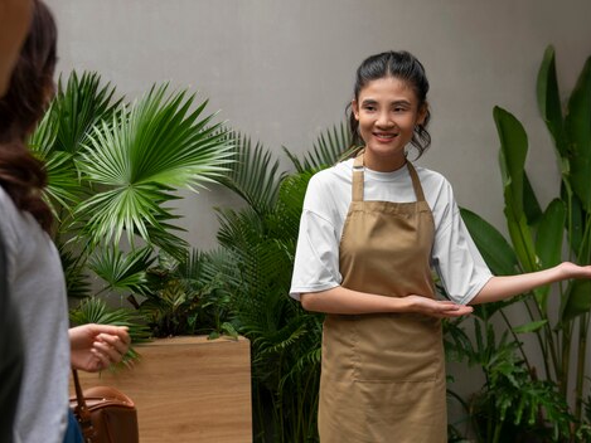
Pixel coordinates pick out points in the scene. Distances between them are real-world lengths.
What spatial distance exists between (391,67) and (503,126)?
275 centimetres

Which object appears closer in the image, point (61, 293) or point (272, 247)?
point (61, 293)

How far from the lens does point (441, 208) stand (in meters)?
3.32

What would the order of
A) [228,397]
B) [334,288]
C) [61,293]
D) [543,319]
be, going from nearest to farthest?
[61,293], [334,288], [228,397], [543,319]

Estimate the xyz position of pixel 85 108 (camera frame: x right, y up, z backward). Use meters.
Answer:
(-1.06, 0.57, -5.28)

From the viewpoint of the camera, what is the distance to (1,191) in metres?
1.41

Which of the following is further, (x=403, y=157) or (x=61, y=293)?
(x=403, y=157)

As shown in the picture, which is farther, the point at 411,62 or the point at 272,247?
the point at 272,247

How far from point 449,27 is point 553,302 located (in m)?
1.73

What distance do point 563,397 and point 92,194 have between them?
2.73m

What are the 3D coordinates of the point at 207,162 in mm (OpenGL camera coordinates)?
(-411, 273, -4910)

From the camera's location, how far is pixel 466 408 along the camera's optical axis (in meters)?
6.06

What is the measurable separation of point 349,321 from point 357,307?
12cm

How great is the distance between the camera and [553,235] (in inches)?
227

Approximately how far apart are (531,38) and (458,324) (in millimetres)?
1766

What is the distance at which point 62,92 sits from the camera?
17.1ft

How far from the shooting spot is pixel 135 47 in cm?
567

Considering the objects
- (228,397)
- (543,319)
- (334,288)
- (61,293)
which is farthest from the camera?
(543,319)

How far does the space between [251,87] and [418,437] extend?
3.06 meters

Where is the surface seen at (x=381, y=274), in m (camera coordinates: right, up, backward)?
(0.26, -0.16, -3.17)

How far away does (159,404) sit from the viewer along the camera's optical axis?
4.79 meters

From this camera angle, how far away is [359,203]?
3.24 meters

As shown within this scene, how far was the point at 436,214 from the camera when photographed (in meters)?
3.33
